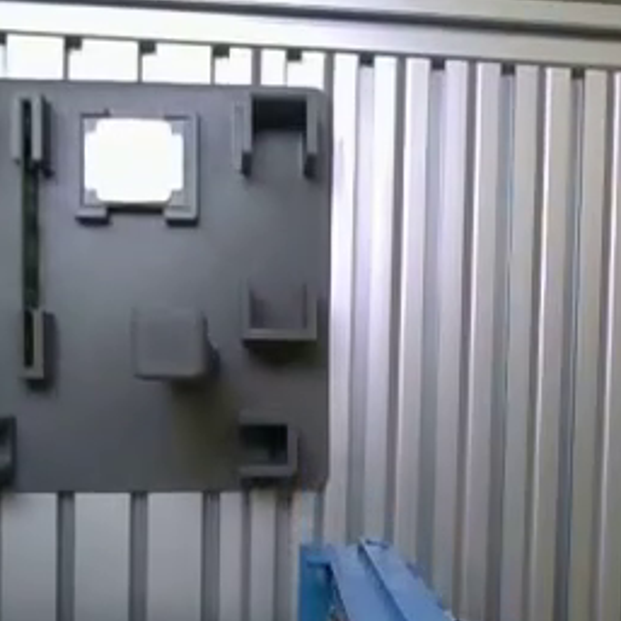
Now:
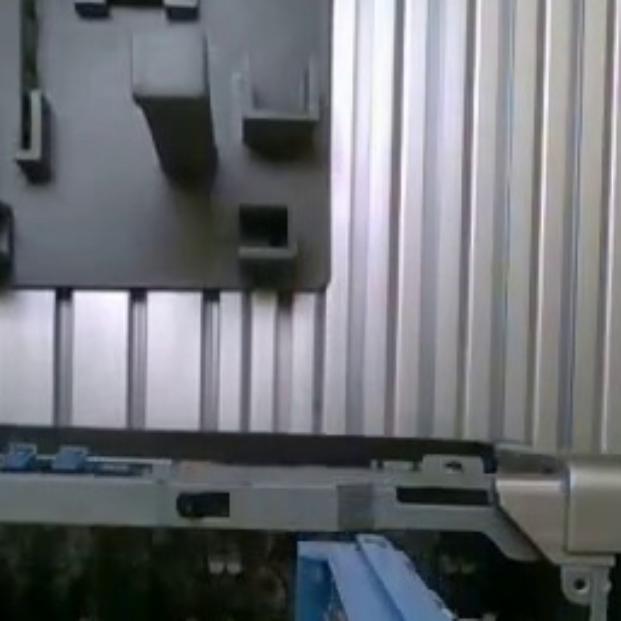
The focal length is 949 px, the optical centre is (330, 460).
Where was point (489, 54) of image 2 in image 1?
[487, 250]
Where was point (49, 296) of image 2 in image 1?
[51, 496]
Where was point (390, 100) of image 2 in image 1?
[388, 298]
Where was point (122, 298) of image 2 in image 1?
[123, 497]
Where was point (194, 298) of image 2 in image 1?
[195, 496]
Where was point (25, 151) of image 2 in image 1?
[28, 368]
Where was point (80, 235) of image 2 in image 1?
[82, 439]
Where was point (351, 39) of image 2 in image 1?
[350, 239]
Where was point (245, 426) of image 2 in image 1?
out of view
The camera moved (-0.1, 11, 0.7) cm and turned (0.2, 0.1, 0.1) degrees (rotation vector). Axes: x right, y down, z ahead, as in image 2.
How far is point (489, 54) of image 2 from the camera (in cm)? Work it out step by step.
Same point in image 1: (487, 250)
Lens distortion: small
Corrected for the turn = (487, 250) rotated by (-0.2, -0.1, -0.1) degrees = (485, 253)
Shift in y = 253 - 54 = 199 px
Pixels from centre = 253 - 460 = -207 px
Depth = (focal length * move down - pixels from centre * move ahead) / shift = (949 * 11 - (-207) * 0.7) / 199 = (10439 - (-144.9)) / 199 = 10583.9 / 199 = 53.2 cm
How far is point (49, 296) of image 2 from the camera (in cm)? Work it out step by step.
Same point in image 1: (51, 496)
Lens distortion: small
Corrected for the turn = (51, 496) rotated by (-0.2, -0.1, -0.1) degrees = (49, 500)
Shift in y = 500 - 296 = 204 px
Pixels from centre = 500 - 460 = 40 px
Depth = (focal length * move down - pixels from centre * move ahead) / shift = (949 * 11 - 40 * 0.7) / 204 = (10439 - 28) / 204 = 10411 / 204 = 51.0 cm
